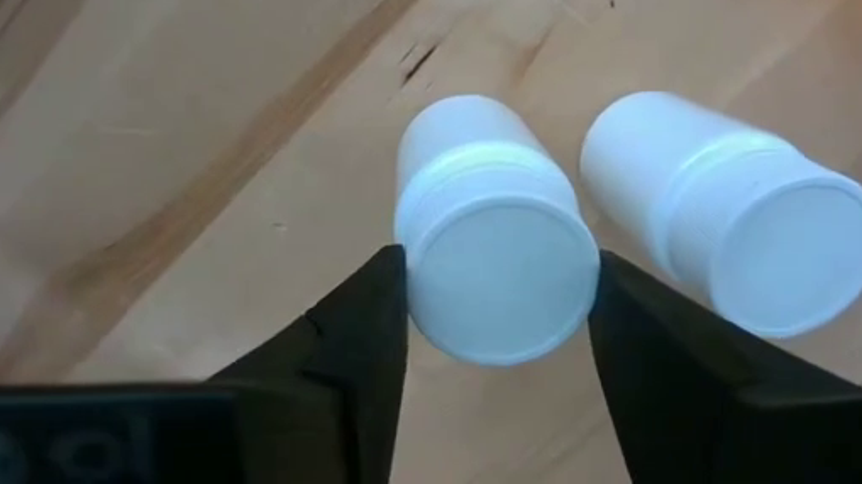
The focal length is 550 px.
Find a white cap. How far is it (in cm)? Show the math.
Pixel: (491, 231)
Edge pixels: (406, 246), (577, 213)
Apparent size = sqrt((577 - 406)^2 + (246 - 213)^2) = 174 px
Physical size: about 3.0 cm
Distance from the camera = focal length * physical size / apparent size = 550 * 3.0 / 174 = 9.5 cm
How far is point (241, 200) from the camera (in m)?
0.157
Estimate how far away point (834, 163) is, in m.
0.177
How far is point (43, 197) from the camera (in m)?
0.150
